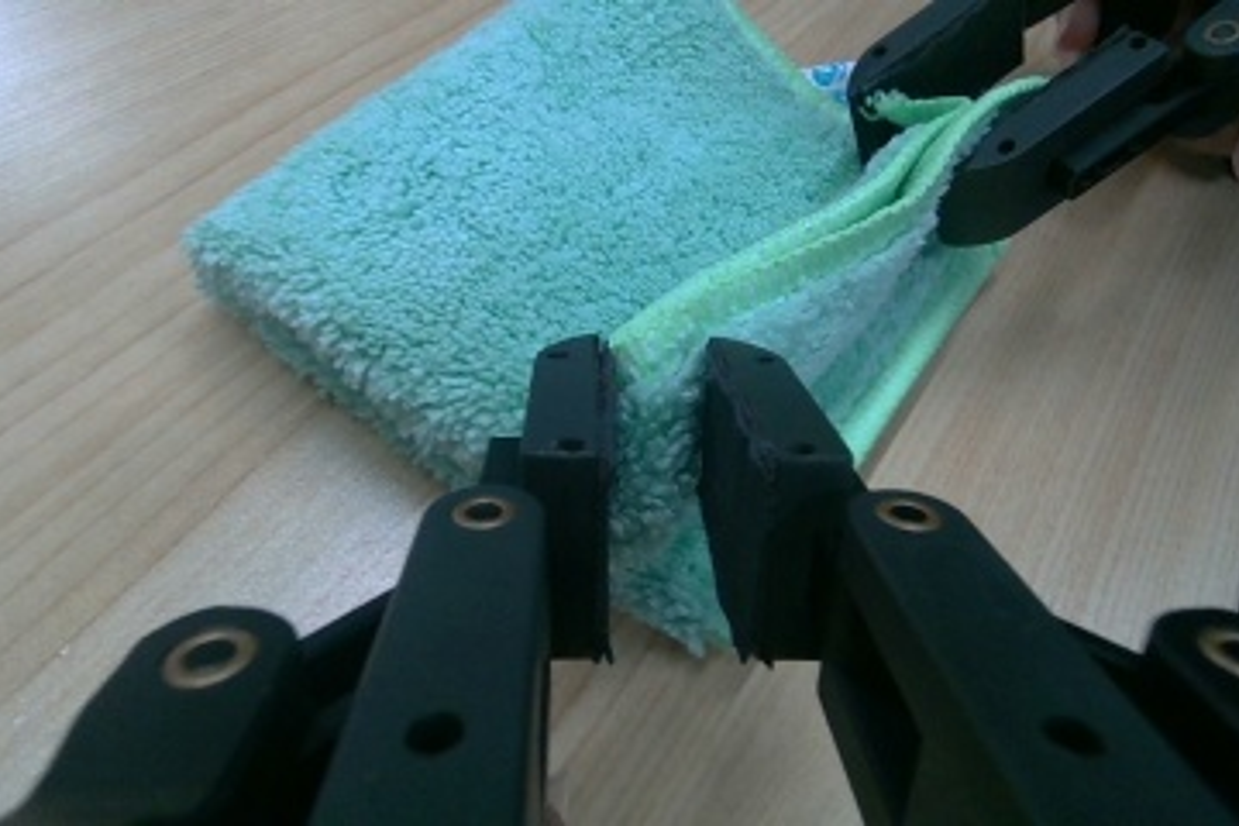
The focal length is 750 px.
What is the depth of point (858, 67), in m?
0.16
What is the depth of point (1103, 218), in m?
0.20
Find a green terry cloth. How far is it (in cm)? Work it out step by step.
Location: (604, 180)
Opposite edges: (421, 69), (898, 402)
Apparent span = √((898 - 421)² + (402 - 69)²) = 582 px
Actual span ≈ 11.7 cm
Distance from the camera = focal length × actual span / apparent span = 750 × 11.7 / 582 = 15.1 cm
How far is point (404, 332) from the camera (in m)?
0.13
